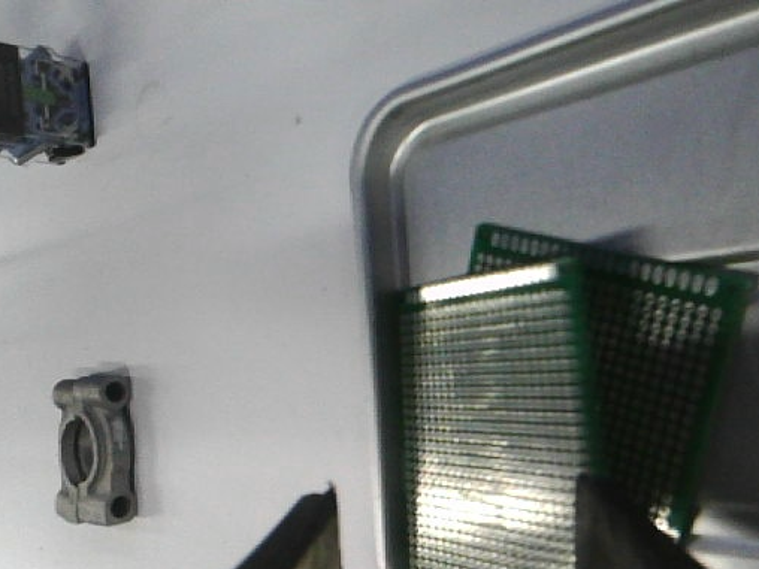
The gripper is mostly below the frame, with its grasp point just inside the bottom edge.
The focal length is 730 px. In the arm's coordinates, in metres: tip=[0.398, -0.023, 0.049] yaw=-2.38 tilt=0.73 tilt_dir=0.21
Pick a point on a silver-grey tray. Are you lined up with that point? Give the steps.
Silver-grey tray: at (731, 133)
Spot straight below the gripper: (586, 494)
Error right in the image ≈ 0.030 m
Error up in the image ≈ 0.067 m
Image right, in the arm's axes = (cos(yaw), sin(yaw)) = (cos(-2.38), sin(-2.38)) = (-0.724, -0.690)
Image up, in the arm's axes = (-sin(yaw), cos(yaw)) = (0.690, -0.724)
Move = error right * image right + error up * image up = 0.030 * (-0.724, -0.690) + 0.067 * (0.690, -0.724) = (0.025, -0.069) m
New position = tip + move = (0.398, -0.023) + (0.025, -0.069) = (0.423, -0.092) m
Distance to move = sqrt(0.025^2 + (-0.069)^2) = 0.073 m
Lined up (within 0.02 m)? 0.073 >= 0.02, so no
